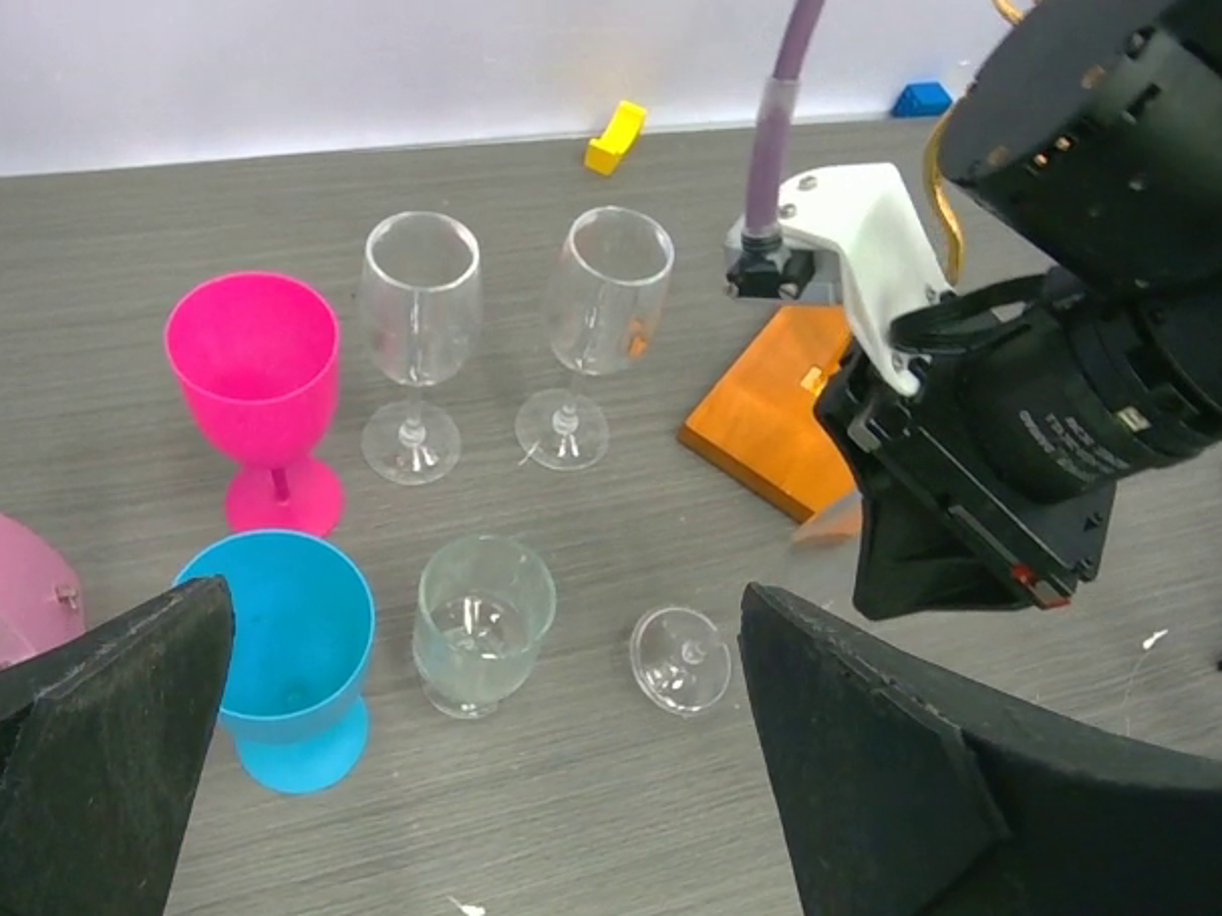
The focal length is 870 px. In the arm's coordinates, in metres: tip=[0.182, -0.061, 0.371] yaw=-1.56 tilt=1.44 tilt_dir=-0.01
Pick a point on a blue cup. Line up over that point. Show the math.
Blue cup: pixel (319, 613)
Where the gripper would land: (412, 890)
Gap right in the image: about -0.053 m
Gap up in the image: about 0.106 m
Image right, in the arm's axes = (cos(yaw), sin(yaw)) = (cos(-1.56), sin(-1.56)) = (0.011, -1.000)
Image up, in the arm's axes = (-sin(yaw), cos(yaw)) = (1.000, 0.011)
Move = gap right * image right + gap up * image up = -0.053 * (0.011, -1.000) + 0.106 * (1.000, 0.011) = (0.105, 0.054) m
New position = tip + move = (0.182, -0.061) + (0.105, 0.054) = (0.287, -0.007) m
Distance to move = sqrt(0.105^2 + 0.054^2) = 0.118 m
Lined up to begin with (within 0.02 m)? 0.118 >= 0.02, so no
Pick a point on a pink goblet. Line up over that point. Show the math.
Pink goblet: pixel (252, 327)
Where the gripper would land: (412, 890)
Gap right in the image: about -0.102 m
Gap up in the image: about 0.257 m
Image right, in the arm's axes = (cos(yaw), sin(yaw)) = (cos(-1.56), sin(-1.56)) = (0.011, -1.000)
Image up, in the arm's axes = (-sin(yaw), cos(yaw)) = (1.000, 0.011)
Move = gap right * image right + gap up * image up = -0.102 * (0.011, -1.000) + 0.257 * (1.000, 0.011) = (0.256, 0.105) m
New position = tip + move = (0.182, -0.061) + (0.256, 0.105) = (0.438, 0.044) m
Distance to move = sqrt(0.256^2 + 0.105^2) = 0.277 m
Lined up to begin with (within 0.02 m)? 0.277 >= 0.02, so no
